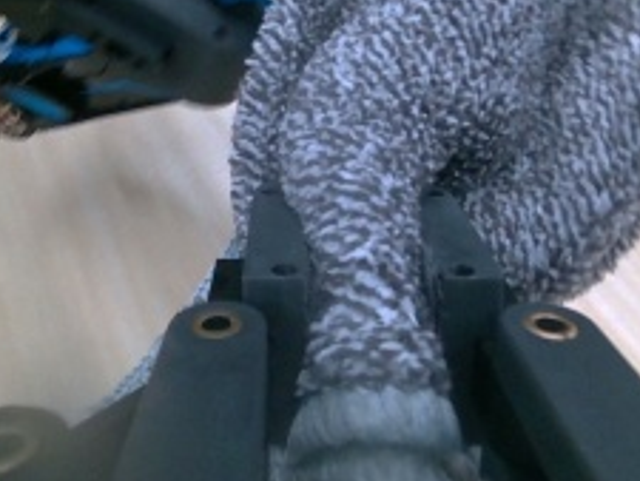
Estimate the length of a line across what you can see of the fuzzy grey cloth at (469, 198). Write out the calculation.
Real span ≈ 6.5 cm
Edges: (256, 46), (590, 284)
Span in pixels = √((590 − 256)² + (284 − 46)²) = 410 px
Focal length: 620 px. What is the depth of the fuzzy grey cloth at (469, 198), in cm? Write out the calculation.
Distance from the camera = focal length × real span / span in pixels = 620 × 6.5 / 410 = 9.8 cm
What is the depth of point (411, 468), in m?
0.069
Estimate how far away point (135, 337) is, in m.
0.219
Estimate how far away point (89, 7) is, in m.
0.122
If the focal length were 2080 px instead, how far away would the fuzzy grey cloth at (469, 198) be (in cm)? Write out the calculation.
Distance from the camera = focal length × real span / span in pixels = 2080 × 6.5 / 410 = 33.0 cm
